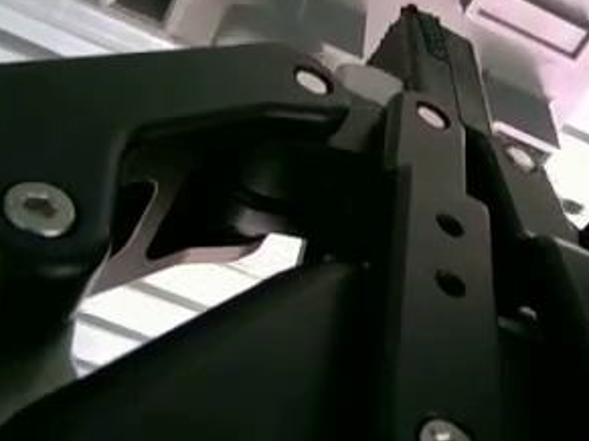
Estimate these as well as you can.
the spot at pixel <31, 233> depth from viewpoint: 7.5 centimetres
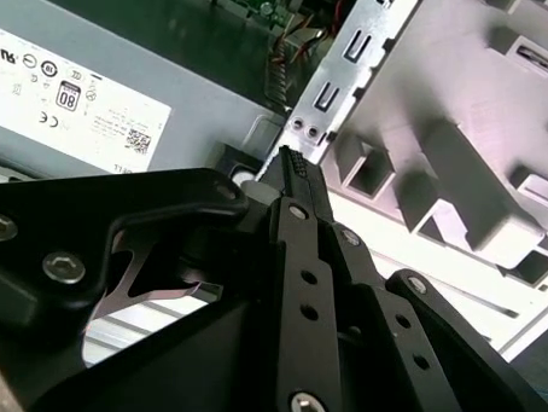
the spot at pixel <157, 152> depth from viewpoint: 21.5 centimetres
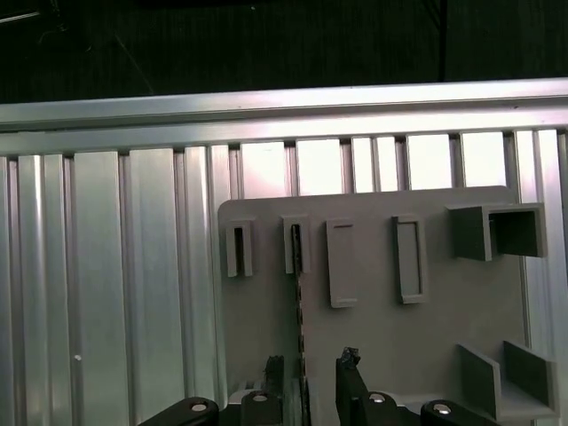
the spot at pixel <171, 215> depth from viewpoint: 24.6 centimetres
